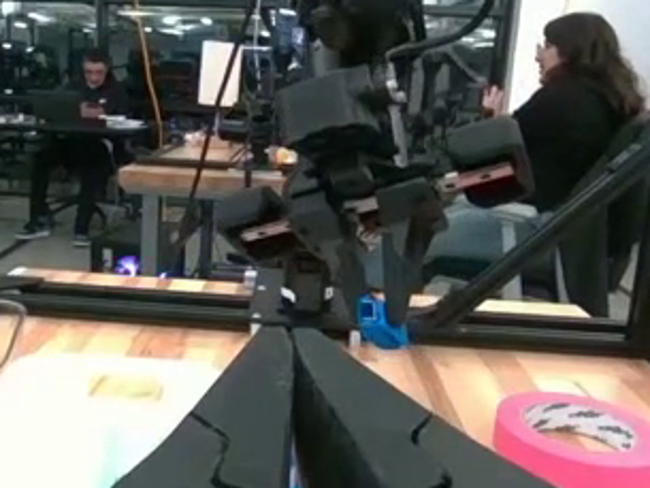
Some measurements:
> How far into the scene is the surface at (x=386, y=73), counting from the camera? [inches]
16.3 in
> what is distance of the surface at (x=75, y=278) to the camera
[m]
0.865 m
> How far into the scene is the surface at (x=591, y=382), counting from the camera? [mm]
724 mm
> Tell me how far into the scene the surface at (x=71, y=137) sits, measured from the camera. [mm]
3638 mm
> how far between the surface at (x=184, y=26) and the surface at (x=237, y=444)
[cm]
458.9 cm
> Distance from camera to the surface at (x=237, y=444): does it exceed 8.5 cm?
no
